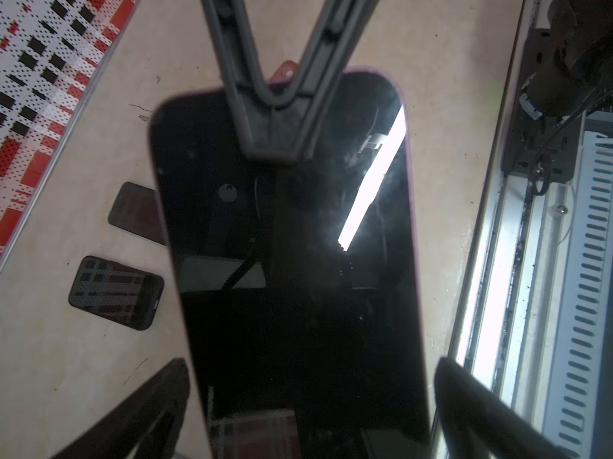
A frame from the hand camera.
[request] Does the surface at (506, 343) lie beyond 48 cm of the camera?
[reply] no
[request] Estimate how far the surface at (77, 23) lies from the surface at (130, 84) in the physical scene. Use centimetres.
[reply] approximately 17.4 cm
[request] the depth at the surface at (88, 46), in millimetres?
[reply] approximately 542 mm
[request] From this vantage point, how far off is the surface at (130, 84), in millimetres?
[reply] approximately 495 mm
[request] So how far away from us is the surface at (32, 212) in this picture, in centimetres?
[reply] approximately 47.9 cm
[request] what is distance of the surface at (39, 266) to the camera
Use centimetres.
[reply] approximately 44.7 cm
